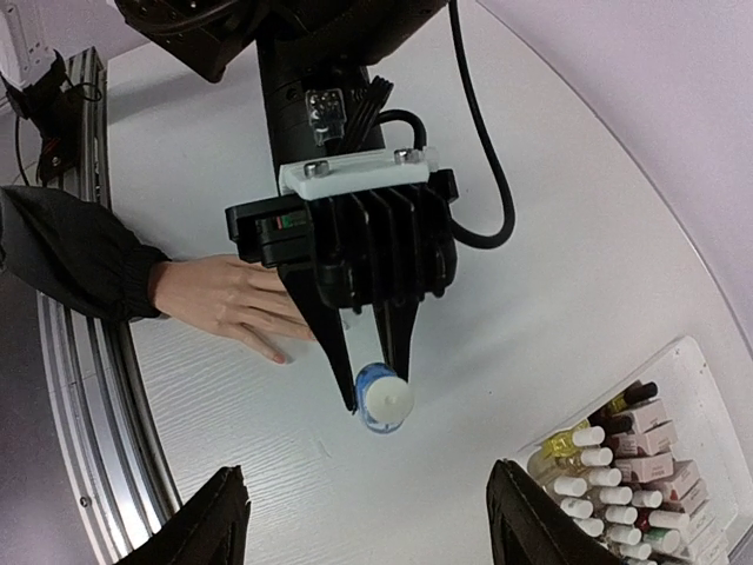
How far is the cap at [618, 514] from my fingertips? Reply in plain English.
I estimate 31.7 centimeters.

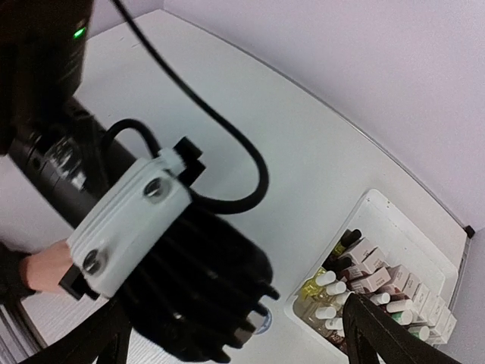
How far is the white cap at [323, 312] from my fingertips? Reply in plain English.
I estimate 24.8 centimeters.

